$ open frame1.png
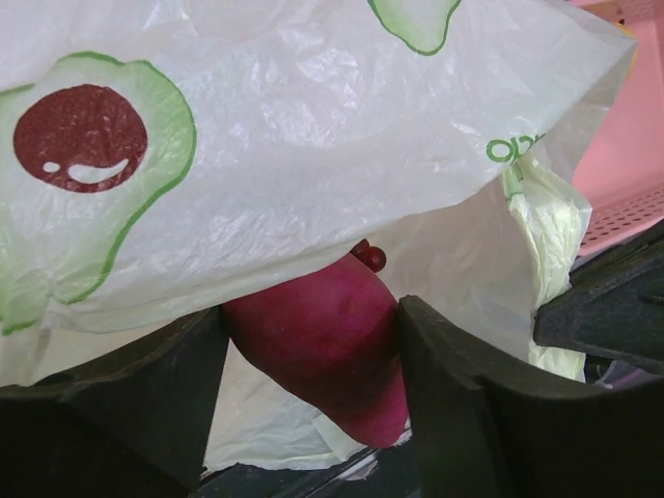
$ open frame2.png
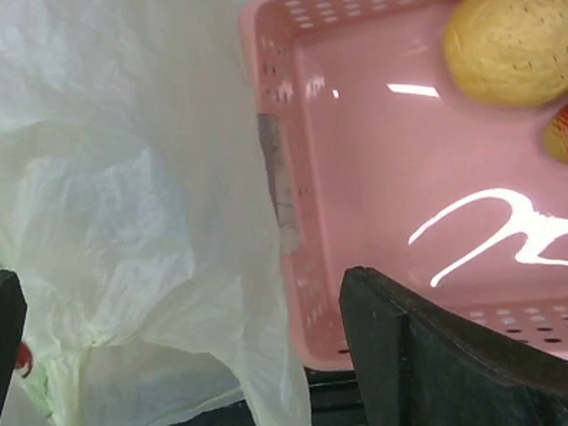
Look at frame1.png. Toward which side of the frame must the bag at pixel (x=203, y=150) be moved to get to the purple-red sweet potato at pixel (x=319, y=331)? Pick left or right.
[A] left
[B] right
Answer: B
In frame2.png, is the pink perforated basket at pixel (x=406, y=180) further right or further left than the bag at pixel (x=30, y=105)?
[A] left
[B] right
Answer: B
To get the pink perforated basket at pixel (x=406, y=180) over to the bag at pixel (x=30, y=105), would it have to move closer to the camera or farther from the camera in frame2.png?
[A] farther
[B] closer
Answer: B
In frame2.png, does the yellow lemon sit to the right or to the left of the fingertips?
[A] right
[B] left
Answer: A
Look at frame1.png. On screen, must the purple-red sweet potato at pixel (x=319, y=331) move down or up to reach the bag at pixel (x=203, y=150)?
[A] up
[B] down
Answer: A
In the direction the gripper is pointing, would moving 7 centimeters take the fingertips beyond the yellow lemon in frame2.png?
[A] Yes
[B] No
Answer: B
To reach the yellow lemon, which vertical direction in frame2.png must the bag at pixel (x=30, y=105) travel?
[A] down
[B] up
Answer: B
